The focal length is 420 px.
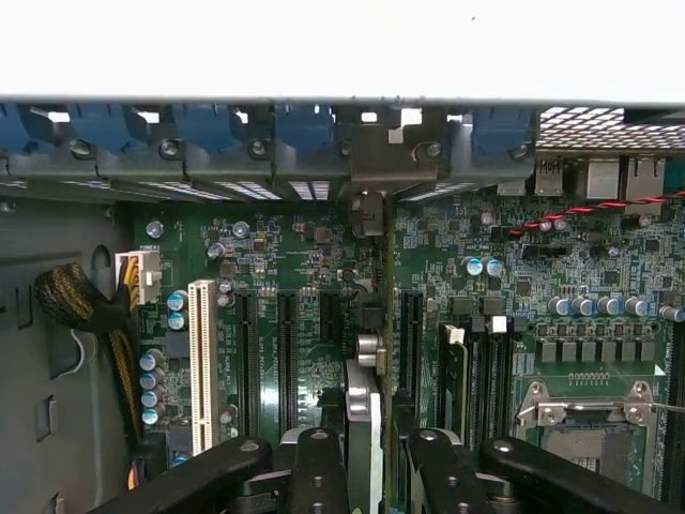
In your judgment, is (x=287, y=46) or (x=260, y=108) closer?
(x=287, y=46)

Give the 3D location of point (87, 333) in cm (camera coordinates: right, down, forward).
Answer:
(-10.2, 2.9, 16.7)

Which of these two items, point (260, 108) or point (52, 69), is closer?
point (52, 69)

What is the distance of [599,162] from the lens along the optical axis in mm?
183

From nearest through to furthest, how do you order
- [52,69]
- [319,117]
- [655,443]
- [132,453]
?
[52,69], [319,117], [132,453], [655,443]

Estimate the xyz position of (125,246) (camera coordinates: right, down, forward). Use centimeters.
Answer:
(-10.6, -0.8, 20.6)

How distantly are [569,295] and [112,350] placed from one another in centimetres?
22.6

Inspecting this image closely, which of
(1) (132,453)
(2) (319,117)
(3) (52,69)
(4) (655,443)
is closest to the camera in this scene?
(3) (52,69)

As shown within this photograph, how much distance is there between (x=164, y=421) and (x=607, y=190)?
0.24m

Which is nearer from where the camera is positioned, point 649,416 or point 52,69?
point 52,69

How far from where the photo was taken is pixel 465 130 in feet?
0.33

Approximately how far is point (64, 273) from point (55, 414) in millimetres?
58

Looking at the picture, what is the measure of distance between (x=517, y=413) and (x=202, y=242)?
0.18 metres

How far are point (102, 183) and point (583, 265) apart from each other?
0.711ft

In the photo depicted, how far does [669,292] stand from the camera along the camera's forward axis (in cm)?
21.7

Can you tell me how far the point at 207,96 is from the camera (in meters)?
0.06

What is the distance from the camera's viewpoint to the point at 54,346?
157mm

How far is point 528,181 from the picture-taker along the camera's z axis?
0.20 metres

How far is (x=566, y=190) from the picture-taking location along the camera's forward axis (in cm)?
19.7

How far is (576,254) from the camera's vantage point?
21.5 cm

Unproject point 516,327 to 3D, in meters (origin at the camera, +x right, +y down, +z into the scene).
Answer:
(0.088, 0.033, 0.211)

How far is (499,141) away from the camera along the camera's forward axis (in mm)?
93

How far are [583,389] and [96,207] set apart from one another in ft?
0.84
